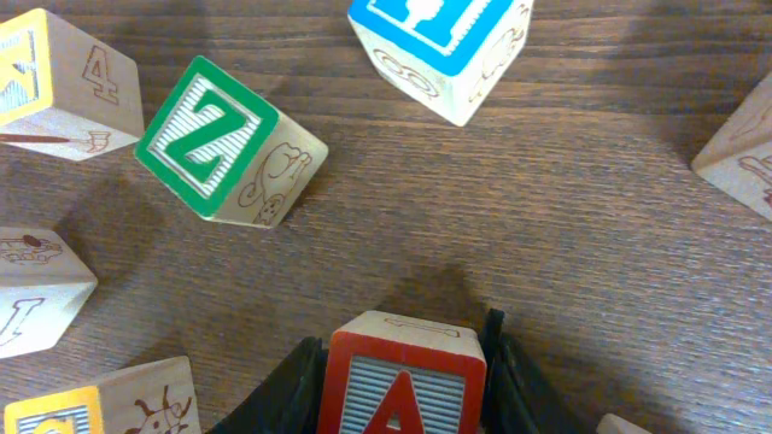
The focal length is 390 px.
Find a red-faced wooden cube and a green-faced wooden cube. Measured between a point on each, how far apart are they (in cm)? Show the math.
Red-faced wooden cube: pixel (404, 386), depth ≈ 7.4 cm
Green-faced wooden cube: pixel (212, 136), depth ≈ 9.3 cm
Difference in the image plane ≈ 6.8 cm
Depth difference = 9.3 − 7.4 = 1.9 cm
Straight-line distance = √(difference in the image plane² + depth difference²) = √(6.8² + 1.9²) = 7.1 cm
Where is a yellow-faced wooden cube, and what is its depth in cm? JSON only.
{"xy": [60, 83], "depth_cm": 10.8}
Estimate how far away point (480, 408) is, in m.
0.061
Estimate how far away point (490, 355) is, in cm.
9.6
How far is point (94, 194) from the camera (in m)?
0.137
